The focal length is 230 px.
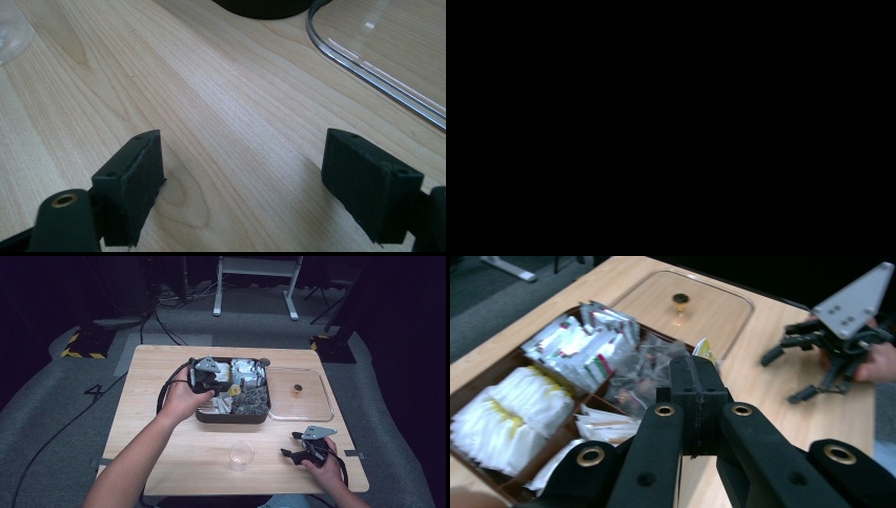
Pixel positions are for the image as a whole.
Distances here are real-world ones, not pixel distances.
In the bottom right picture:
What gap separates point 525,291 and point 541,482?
185.6 centimetres

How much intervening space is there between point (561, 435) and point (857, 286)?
0.379m

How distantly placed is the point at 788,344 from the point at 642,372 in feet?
0.746

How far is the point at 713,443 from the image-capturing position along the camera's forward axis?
0.094 meters

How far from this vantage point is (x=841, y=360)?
11.91 inches

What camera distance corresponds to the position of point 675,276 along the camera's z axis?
0.525m

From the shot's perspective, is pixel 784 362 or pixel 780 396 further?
pixel 784 362

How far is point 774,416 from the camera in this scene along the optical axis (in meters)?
0.331

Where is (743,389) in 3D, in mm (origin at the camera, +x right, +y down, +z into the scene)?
(110, 10, 355)

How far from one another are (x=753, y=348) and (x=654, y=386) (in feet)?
0.732

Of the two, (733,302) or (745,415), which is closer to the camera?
(745,415)

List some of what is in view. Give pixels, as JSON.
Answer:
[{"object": "yellow-edged packet", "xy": [703, 350]}]

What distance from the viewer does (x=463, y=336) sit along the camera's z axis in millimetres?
1352

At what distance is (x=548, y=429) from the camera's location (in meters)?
0.284

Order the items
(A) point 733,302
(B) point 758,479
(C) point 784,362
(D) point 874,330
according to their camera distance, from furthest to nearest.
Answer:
1. (A) point 733,302
2. (C) point 784,362
3. (D) point 874,330
4. (B) point 758,479

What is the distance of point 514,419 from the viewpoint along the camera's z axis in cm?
27.6

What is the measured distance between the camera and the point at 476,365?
14.21 inches

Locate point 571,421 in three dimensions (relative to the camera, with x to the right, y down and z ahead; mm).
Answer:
(-117, 45, 261)
